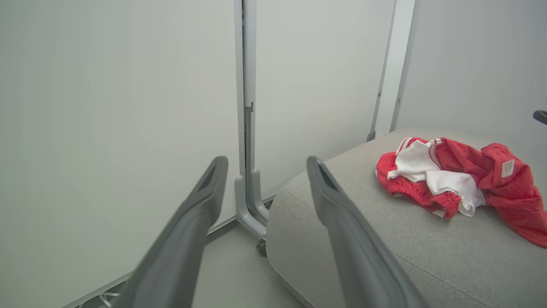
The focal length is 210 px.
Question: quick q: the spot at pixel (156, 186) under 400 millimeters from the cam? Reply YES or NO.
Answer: NO

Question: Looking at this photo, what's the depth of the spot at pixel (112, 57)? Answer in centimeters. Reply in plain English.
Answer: The spot at pixel (112, 57) is at a depth of 43 centimeters.

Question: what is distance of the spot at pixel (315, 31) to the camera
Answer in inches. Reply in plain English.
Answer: The camera sees the spot at pixel (315, 31) at a depth of 33 inches.

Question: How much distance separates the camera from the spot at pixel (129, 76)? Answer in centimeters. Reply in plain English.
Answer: The z-distance from the camera to the spot at pixel (129, 76) is 46 centimeters.

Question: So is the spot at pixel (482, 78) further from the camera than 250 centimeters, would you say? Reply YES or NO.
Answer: NO

